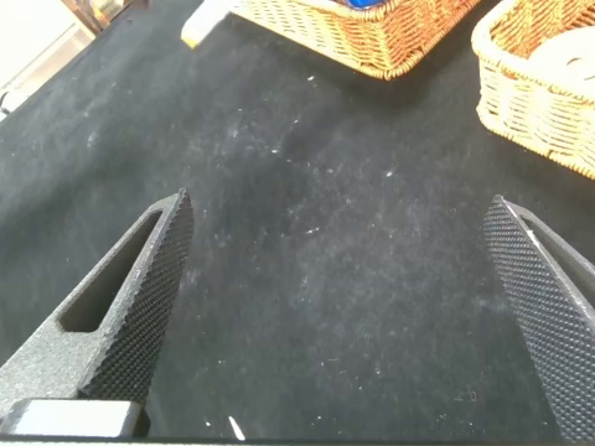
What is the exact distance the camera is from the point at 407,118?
32.9 centimetres

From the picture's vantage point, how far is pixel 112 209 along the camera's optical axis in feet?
1.426

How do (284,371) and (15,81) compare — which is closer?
(284,371)

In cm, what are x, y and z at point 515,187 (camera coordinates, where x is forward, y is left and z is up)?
(26.1, -14.3, 2.3)

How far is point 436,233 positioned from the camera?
0.268 m

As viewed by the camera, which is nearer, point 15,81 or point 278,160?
point 278,160

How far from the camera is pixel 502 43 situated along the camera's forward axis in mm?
262

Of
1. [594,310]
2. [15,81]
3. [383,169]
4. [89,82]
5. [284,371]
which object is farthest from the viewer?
[15,81]

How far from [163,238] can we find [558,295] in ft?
0.331

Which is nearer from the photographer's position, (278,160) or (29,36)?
(278,160)

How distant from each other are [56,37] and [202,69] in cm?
222.8

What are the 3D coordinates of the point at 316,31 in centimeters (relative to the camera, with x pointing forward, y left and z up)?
(39.3, -1.9, 18.6)

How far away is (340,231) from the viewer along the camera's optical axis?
11.91 inches

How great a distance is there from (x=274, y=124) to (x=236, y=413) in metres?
0.259

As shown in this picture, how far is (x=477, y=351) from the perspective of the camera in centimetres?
22.3

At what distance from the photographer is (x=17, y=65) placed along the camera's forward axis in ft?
7.312

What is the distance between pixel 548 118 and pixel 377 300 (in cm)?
15.3

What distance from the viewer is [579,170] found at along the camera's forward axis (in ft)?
0.810

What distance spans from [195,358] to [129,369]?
22.8 centimetres

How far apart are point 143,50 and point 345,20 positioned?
1.275 ft

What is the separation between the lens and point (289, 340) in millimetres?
276

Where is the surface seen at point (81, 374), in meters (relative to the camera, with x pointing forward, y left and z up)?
(0.073, 0.039, -0.027)

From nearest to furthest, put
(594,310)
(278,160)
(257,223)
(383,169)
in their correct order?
(594,310) → (383,169) → (257,223) → (278,160)
